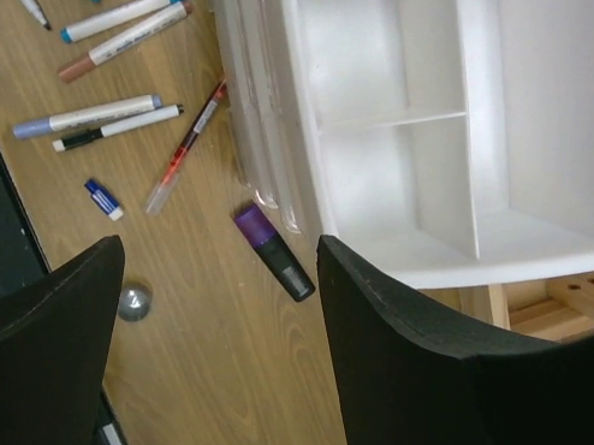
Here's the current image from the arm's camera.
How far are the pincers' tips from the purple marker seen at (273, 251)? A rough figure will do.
286 millimeters, roughly.
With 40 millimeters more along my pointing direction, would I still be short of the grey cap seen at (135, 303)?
yes
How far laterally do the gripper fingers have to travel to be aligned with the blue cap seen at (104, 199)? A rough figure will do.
For the blue cap seen at (104, 199): 107 millimeters left.
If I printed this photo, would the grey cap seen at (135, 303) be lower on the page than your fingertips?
Yes.
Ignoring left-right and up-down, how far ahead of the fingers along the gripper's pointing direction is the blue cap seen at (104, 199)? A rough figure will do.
170 millimeters from the fingertips.
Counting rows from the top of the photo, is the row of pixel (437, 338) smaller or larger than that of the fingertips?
The row number is larger for pixel (437, 338).
